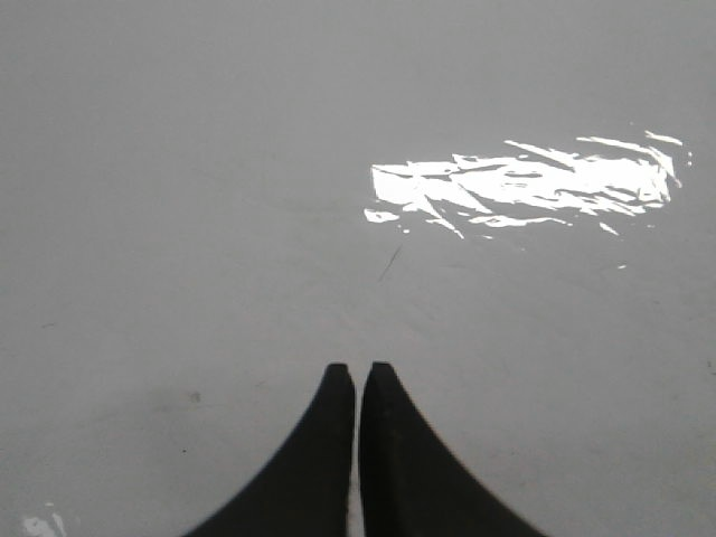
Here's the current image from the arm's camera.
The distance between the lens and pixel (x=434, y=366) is 20cm.
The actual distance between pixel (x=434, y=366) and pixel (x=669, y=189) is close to 12cm.
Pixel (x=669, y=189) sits 23cm from the camera.
